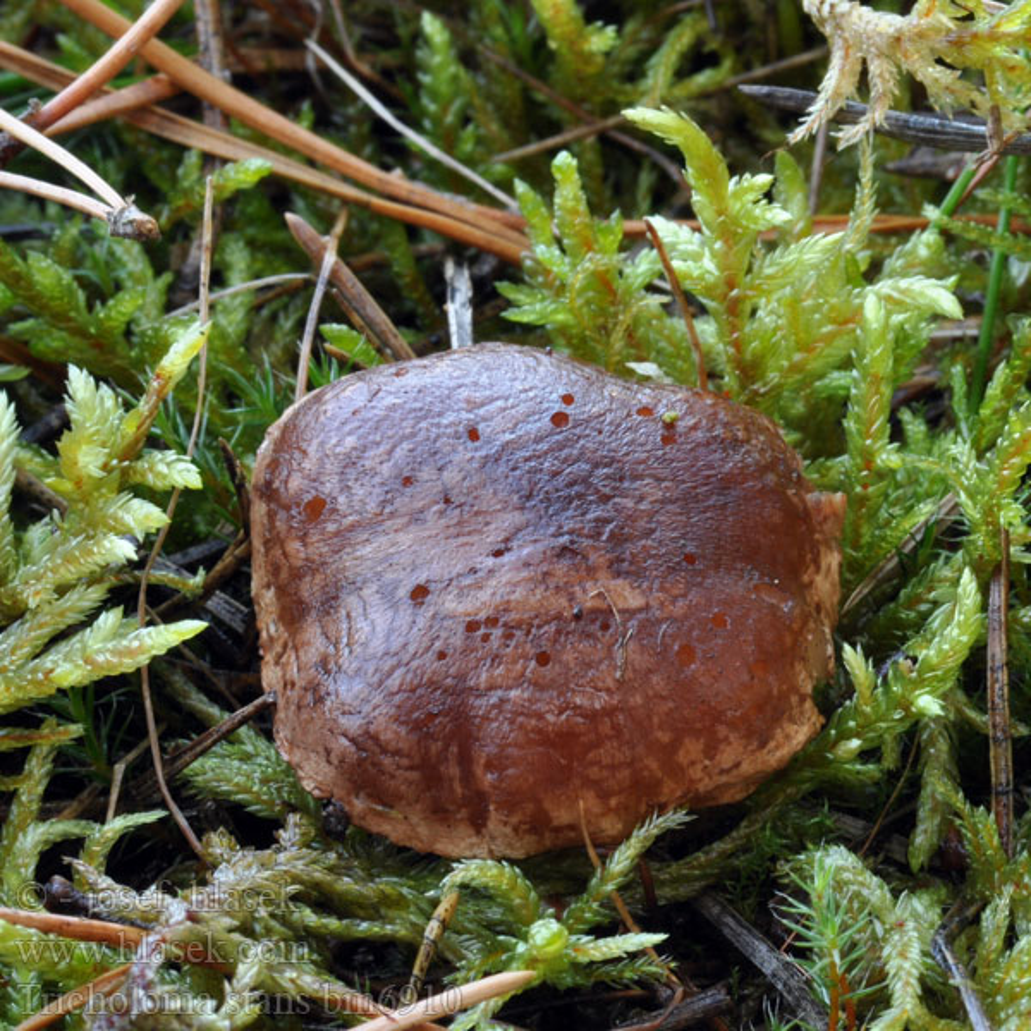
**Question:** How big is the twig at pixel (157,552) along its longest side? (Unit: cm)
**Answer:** approximately 7.1 cm

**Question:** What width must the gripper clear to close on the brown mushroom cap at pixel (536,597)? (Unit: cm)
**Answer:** approximately 5.5 cm

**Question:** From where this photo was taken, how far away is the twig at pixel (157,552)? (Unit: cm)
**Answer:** approximately 18.4 cm

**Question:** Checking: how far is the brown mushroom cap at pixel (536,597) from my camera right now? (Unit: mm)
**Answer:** approximately 157 mm

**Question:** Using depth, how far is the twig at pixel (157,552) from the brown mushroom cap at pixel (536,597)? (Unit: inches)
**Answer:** approximately 1.9 in

